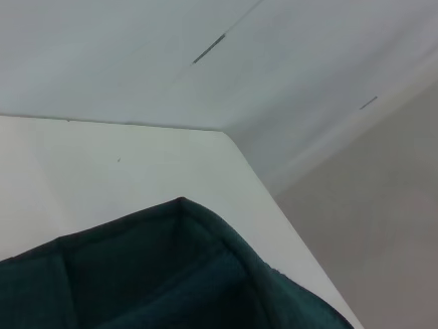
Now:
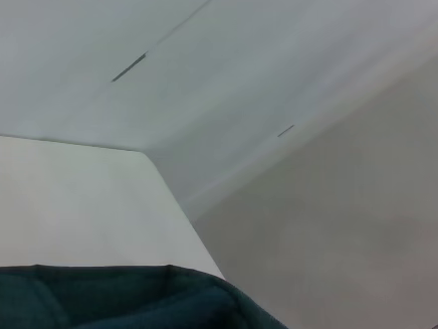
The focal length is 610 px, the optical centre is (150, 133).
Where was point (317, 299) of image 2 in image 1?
[409, 274]
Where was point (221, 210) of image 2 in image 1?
[303, 187]
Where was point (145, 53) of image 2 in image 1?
[224, 34]
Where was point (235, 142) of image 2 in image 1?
[316, 117]
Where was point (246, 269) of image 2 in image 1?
[332, 245]
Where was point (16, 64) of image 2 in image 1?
[102, 53]
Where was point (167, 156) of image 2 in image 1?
[247, 134]
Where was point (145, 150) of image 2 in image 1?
[225, 129]
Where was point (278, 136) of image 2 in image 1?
[361, 108]
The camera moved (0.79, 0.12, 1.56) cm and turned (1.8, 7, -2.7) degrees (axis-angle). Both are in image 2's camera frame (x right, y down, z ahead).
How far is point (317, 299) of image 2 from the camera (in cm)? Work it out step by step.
Same point in image 1: (409, 274)
Lens distortion: small
Without the rotation = (409, 274) rotated by (-1.8, -7, 2.7) degrees = (320, 298)
Shift in x = 320 - 317 = 3 px, too small to triangulate
Depth ≈ 160.9 cm
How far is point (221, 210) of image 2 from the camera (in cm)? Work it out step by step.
Same point in image 1: (303, 187)
Lens distortion: small
Without the rotation = (303, 187) rotated by (-1.8, -7, 2.7) degrees = (223, 210)
Shift in x = 223 - 221 = 2 px, too small to triangulate
Depth ≈ 170.1 cm
